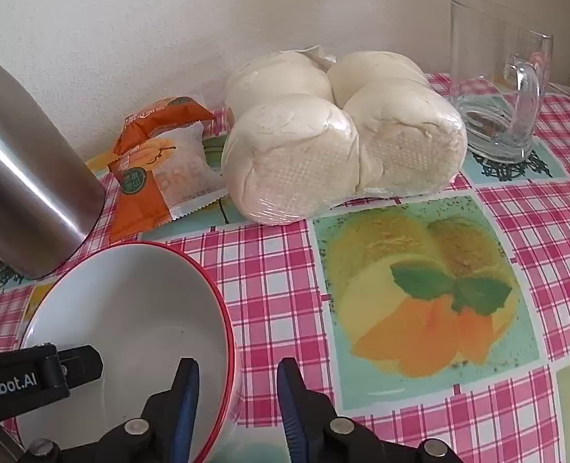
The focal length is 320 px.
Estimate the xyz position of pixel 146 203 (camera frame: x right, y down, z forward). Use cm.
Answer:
(-9.0, -2.1, 19.4)

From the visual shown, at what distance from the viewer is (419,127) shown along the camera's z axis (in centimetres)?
14.7

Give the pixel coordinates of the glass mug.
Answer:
(498, 86)

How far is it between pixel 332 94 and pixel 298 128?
0.06 meters

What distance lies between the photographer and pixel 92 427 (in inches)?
4.65

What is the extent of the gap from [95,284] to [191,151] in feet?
0.38

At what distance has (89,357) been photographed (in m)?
0.13

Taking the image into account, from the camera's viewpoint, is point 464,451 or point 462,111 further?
point 462,111

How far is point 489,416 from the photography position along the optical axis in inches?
4.27

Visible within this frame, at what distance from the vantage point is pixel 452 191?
193mm

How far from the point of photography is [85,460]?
5.2cm

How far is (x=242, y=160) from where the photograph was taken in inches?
6.17

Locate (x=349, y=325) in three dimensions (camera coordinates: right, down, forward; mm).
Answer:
(33, 45, 150)

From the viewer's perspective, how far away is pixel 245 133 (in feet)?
0.50

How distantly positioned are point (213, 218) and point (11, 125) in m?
0.17

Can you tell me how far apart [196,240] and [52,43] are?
29.7 cm

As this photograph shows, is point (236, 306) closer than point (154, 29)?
Yes

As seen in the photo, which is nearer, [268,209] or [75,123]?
[268,209]

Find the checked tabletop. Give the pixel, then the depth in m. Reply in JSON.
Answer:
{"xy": [416, 427], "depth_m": 0.115}
